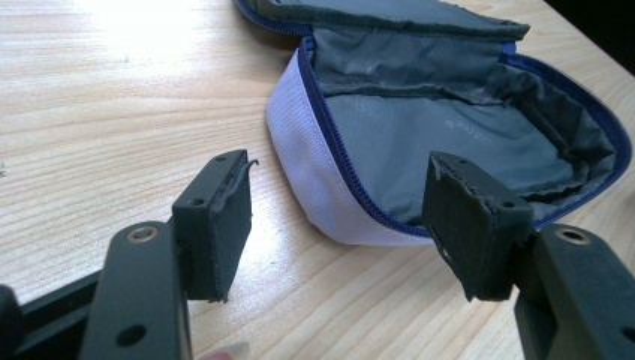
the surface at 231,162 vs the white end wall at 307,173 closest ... the surface at 231,162
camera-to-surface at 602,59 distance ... 41.2 cm
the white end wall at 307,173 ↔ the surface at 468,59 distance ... 17.2 cm
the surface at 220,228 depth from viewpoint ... 7.7 cm
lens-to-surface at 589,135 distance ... 22.1 cm
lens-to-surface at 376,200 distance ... 15.6 cm
